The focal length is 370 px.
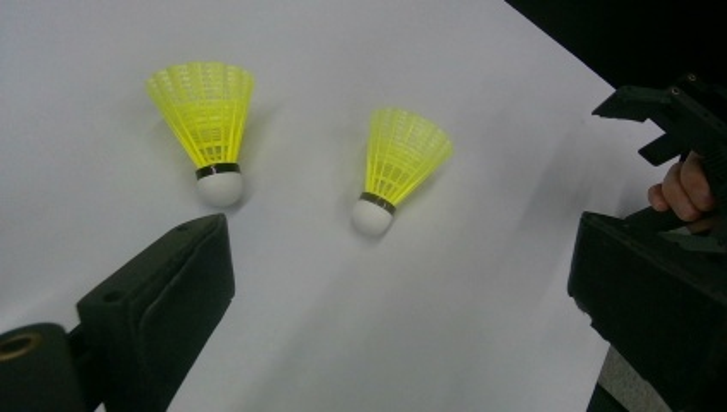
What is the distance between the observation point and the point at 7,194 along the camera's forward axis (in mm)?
210

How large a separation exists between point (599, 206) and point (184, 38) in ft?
1.250

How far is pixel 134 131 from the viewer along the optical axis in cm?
24.5

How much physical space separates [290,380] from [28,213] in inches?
6.94

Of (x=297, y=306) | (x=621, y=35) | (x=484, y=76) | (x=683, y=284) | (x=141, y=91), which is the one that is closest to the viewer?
(x=683, y=284)

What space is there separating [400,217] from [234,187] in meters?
0.119

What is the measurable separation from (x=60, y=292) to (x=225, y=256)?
0.595 ft

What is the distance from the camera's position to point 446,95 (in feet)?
1.120

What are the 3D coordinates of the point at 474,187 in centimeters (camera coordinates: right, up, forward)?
(9.1, 1.5, 30.8)

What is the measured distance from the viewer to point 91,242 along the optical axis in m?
0.212

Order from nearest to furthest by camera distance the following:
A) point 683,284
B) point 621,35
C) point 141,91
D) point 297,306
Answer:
1. point 683,284
2. point 297,306
3. point 141,91
4. point 621,35

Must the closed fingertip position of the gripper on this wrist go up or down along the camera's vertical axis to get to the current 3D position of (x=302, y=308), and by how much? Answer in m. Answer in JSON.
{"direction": "down", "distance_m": 0.056}

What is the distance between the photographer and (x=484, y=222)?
297 millimetres

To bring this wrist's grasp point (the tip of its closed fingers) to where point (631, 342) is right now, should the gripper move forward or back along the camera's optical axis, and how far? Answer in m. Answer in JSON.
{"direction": "back", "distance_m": 0.041}

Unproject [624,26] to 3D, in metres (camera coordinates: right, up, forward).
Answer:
(0.359, 0.247, 0.508)

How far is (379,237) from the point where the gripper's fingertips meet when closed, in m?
0.153

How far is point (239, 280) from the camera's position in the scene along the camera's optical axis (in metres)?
0.227

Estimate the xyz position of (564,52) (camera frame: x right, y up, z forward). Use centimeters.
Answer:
(22.7, 17.4, 41.8)

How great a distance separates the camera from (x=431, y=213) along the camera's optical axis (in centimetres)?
28.6

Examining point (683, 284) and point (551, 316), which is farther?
point (551, 316)

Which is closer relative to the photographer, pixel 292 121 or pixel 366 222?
pixel 366 222

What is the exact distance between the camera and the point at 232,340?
21.3 centimetres

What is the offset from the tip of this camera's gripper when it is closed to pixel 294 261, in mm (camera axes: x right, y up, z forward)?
(-55, -28, 128)

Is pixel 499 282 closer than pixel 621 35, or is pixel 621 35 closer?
pixel 499 282

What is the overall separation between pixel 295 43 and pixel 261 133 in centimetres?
9.6

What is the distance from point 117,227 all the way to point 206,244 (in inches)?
7.36

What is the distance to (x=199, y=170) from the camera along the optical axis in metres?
0.222
